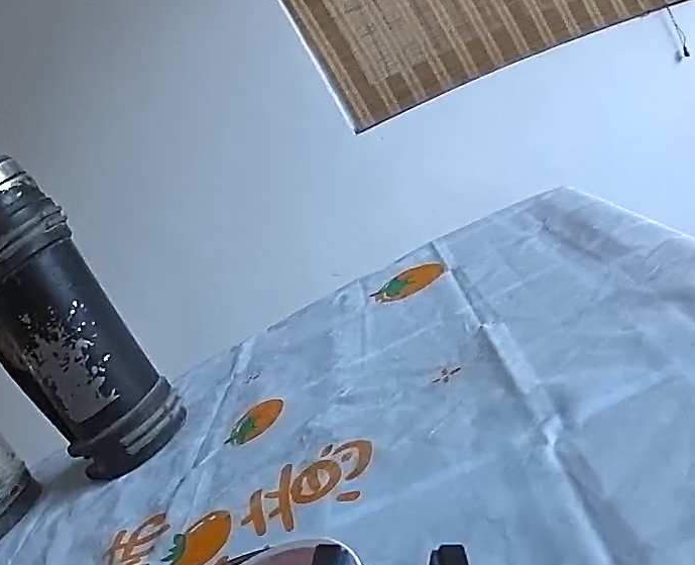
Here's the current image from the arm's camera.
Q1. How much farther off is the point at 148,60 than the point at 268,517, in cm? Tell me briefly.
A1. 137.5 centimetres, approximately.

Q2. How much farther off is the point at 176,152 than the point at 606,473, in cm? Tell me briefly.
A2. 155.5 centimetres, approximately.

Q3. How much farther off is the point at 277,210 than the point at 383,378, in cm? Tell me briefly.
A3. 137.9 centimetres, approximately.

Q4. Given 93 centimetres, is the point at 78,354 nearer the camera than that?
A4. yes

